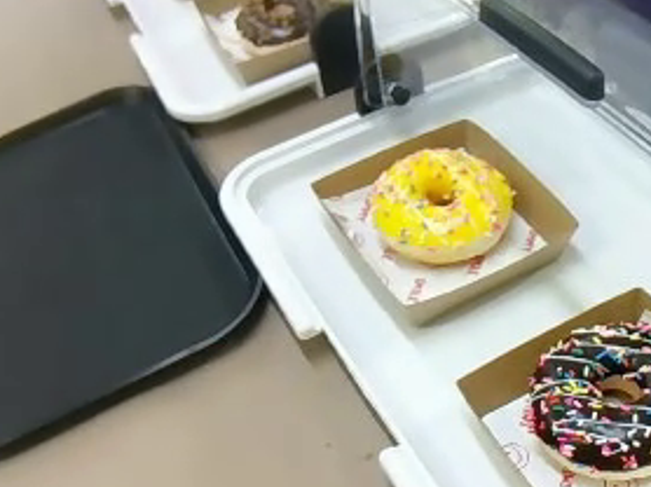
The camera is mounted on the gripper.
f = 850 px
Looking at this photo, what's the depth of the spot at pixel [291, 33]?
The z-distance from the camera to the spot at pixel [291, 33] is 74.9 centimetres.
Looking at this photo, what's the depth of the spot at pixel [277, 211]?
The z-distance from the camera to the spot at pixel [277, 211] is 61.8 centimetres.
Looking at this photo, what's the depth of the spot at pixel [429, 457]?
The z-distance from the camera to the spot at pixel [429, 457] is 46.2 centimetres.
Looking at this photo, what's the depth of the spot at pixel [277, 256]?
The z-distance from the camera to the spot at pixel [277, 256] is 57.3 centimetres.
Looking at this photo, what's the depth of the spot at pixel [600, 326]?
The z-distance from the camera to the spot at pixel [600, 326] is 46.0 centimetres.
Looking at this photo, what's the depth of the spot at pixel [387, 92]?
The z-distance from the camera to the spot at pixel [387, 92] is 64.1 centimetres.
